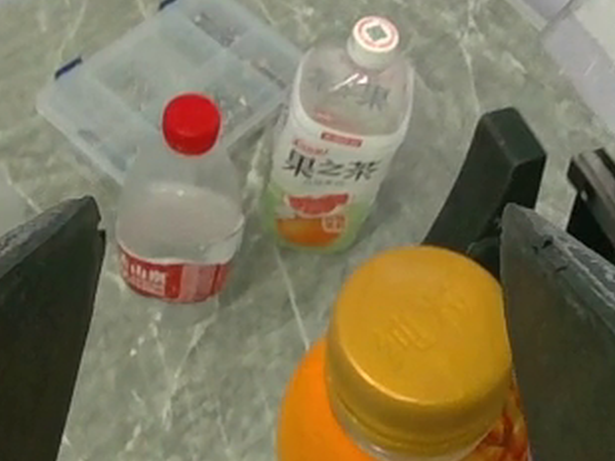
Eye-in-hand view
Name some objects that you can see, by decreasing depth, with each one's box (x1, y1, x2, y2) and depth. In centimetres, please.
bottle with white cap: [264, 16, 415, 250]; 55.8 cm
clear bottle with red cap: [115, 93, 244, 304]; 52.7 cm

